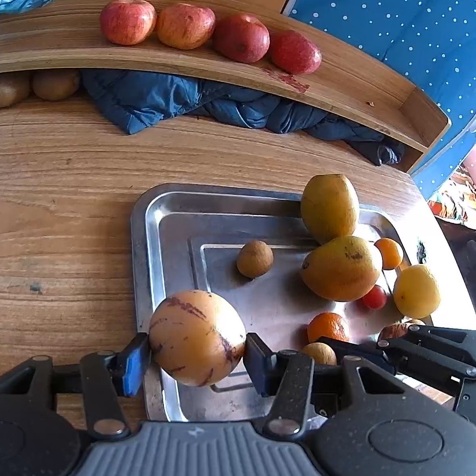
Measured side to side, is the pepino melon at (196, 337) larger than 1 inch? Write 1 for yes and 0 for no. 1
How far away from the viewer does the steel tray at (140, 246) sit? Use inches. Roughly 8.0 inches.
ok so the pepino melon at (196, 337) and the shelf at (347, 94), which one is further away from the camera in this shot The shelf.
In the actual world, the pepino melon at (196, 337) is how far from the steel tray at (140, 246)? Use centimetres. Roughly 9.8 centimetres.
